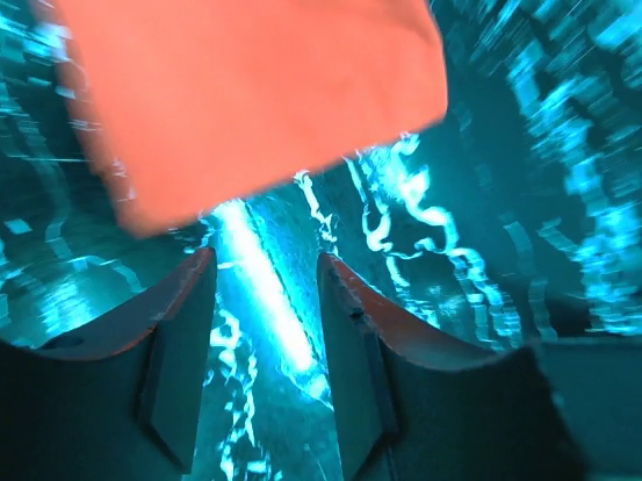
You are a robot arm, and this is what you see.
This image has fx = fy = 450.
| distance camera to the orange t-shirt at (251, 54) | 11 inches |
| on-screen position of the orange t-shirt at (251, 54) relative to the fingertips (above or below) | above |
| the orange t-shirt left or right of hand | left |
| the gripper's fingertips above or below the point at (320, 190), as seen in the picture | below |
